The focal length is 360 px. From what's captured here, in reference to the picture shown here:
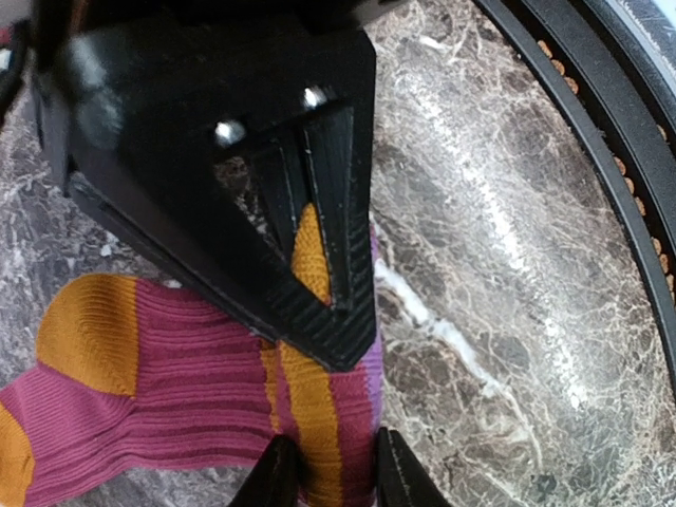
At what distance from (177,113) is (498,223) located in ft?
0.310

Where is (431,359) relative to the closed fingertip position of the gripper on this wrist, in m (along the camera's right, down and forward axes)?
(0.029, -0.022, 0.014)

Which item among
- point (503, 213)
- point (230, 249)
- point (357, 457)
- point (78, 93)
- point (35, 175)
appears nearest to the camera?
point (78, 93)

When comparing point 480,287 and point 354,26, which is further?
point 480,287

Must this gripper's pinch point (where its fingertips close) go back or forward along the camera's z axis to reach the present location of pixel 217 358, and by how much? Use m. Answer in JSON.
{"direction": "forward", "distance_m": 0.020}

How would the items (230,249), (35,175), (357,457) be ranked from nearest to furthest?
(230,249), (357,457), (35,175)

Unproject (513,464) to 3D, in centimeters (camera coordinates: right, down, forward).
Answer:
(6.3, 7.1, 9.8)

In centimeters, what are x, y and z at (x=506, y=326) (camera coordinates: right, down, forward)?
(5.5, 2.2, 10.2)

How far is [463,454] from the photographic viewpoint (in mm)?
102

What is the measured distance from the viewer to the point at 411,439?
4.16 inches

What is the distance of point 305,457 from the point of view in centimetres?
8.3

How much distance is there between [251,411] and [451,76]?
0.130 meters

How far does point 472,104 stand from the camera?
10.6 cm

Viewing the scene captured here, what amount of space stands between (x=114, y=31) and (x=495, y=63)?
0.382ft

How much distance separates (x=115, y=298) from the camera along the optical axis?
115 millimetres

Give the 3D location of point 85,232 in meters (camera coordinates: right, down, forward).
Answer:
(-0.107, -0.010, 0.134)

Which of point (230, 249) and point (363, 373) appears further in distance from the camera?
point (363, 373)

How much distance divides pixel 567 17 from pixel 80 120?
0.158m

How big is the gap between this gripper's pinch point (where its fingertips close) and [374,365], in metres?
0.026

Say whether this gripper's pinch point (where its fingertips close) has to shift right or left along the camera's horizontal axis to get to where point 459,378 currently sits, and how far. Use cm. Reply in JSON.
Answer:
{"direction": "right", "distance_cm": 3.8}

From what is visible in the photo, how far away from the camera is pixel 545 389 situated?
98 mm

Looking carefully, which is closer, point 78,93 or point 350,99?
point 78,93

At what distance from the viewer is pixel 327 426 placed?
0.082 metres

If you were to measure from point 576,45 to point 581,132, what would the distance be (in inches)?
1.46

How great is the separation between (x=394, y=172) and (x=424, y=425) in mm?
81

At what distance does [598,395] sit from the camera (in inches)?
3.69

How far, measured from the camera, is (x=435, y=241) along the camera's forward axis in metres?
0.107
